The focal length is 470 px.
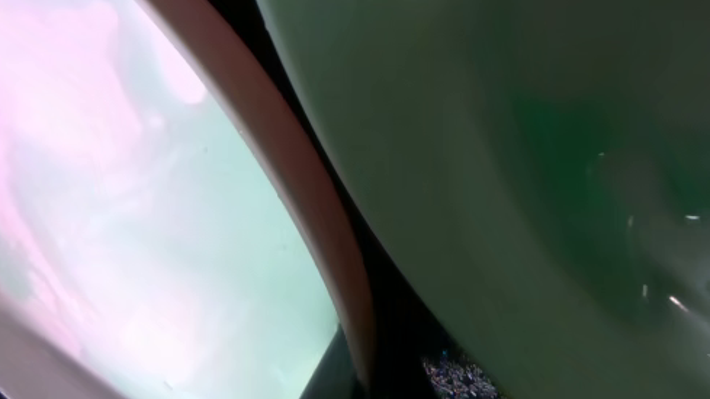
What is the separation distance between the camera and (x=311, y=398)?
0.223 feet

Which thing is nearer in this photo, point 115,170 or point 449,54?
point 449,54

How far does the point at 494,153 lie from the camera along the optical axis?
7.8 centimetres

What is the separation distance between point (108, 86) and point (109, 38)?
0.012m

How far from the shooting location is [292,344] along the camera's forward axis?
0.116 metres

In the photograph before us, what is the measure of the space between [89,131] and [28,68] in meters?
0.022

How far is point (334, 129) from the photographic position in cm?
8.6

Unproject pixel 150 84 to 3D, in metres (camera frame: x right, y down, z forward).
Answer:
(-0.043, -0.024, 0.100)

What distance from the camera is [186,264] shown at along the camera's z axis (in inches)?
4.85

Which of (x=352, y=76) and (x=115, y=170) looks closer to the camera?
(x=352, y=76)

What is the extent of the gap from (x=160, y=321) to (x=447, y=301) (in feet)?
0.300

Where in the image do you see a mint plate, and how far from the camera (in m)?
[561,145], 0.072 m

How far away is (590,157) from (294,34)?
0.053 metres

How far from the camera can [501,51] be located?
0.230 ft

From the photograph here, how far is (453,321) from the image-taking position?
0.094 m

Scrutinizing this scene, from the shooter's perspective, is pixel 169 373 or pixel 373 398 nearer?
pixel 373 398

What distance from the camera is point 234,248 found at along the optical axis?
111 millimetres

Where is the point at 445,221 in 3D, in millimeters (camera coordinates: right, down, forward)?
(16, 4, 86)
